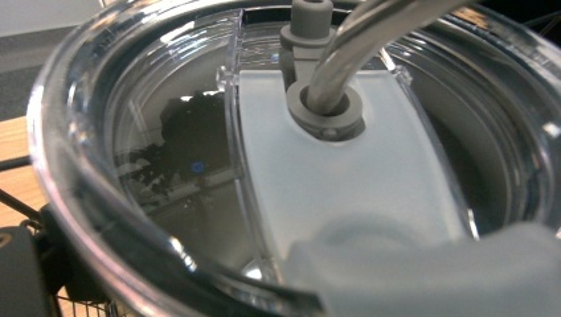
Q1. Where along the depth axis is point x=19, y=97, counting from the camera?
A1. 113.0 cm

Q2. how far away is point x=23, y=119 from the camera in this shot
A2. 27.1 cm

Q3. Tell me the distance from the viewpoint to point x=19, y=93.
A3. 114.3 cm

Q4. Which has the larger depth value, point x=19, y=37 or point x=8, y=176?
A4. point x=19, y=37

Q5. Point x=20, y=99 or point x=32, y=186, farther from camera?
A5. point x=20, y=99

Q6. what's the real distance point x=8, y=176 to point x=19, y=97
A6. 123.7 cm

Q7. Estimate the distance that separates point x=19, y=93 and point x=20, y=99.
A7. 4.2 cm

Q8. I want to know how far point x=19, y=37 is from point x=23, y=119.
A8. 144.5 cm

